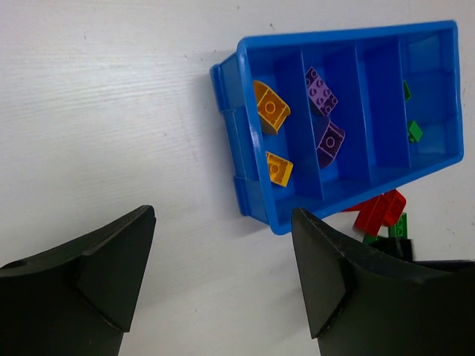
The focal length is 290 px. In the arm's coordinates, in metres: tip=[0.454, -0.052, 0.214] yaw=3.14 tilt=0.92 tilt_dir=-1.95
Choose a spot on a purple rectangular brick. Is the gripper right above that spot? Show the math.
Purple rectangular brick: at (322, 98)
Spot straight below the gripper: (151, 186)
Gap right in the image ~ 0.214 m
Gap up in the image ~ 0.112 m
Image right, in the arm's axes = (cos(yaw), sin(yaw)) = (cos(3.14), sin(3.14)) = (-1.000, 0.002)
Image up, in the arm's axes = (-sin(yaw), cos(yaw)) = (-0.002, -1.000)
Move = gap right * image right + gap up * image up = 0.214 * (-1.000, 0.002) + 0.112 * (-0.002, -1.000) = (-0.214, -0.112) m
New position = tip + move = (0.454, -0.052) + (-0.214, -0.112) = (0.240, -0.164) m
Distance to move = sqrt((-0.214)**2 + (-0.112)**2) = 0.242 m
Lined up (within 0.02 m)? 0.242 >= 0.02, so no
